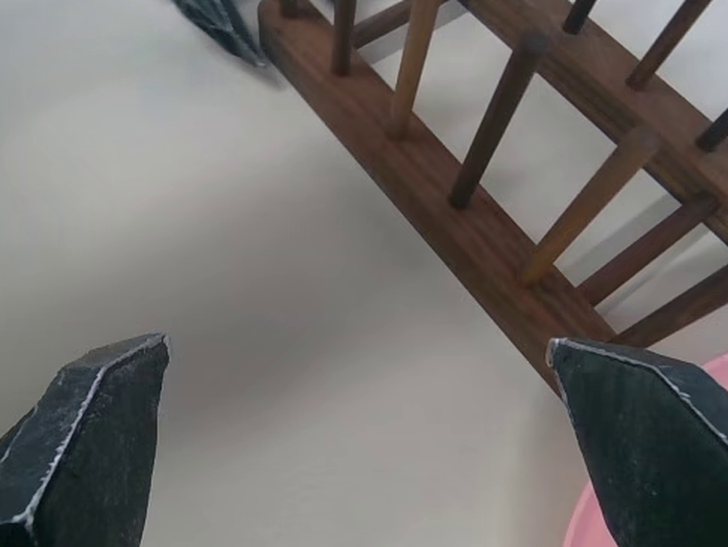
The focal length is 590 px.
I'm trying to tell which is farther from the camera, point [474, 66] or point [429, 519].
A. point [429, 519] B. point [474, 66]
B
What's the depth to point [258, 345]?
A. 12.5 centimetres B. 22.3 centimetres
B
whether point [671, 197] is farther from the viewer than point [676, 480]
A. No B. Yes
B
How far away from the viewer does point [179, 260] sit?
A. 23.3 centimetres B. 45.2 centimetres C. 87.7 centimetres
A
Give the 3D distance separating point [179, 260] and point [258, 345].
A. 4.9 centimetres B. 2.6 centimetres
A
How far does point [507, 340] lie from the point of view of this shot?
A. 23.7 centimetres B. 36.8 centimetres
A
